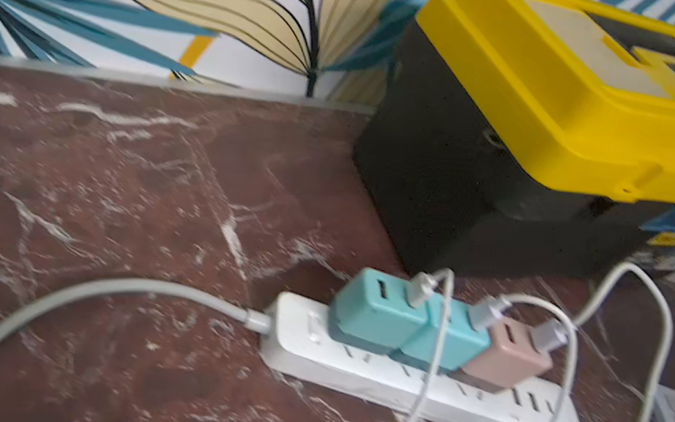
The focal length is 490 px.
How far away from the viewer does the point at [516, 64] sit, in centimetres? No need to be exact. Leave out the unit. 36
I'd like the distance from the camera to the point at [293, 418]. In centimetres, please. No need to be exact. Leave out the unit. 31
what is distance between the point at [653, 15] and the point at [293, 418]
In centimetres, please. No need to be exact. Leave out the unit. 65
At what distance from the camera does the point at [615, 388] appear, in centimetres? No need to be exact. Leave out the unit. 49
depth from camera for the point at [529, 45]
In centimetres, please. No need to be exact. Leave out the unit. 36
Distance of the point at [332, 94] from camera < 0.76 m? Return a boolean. True
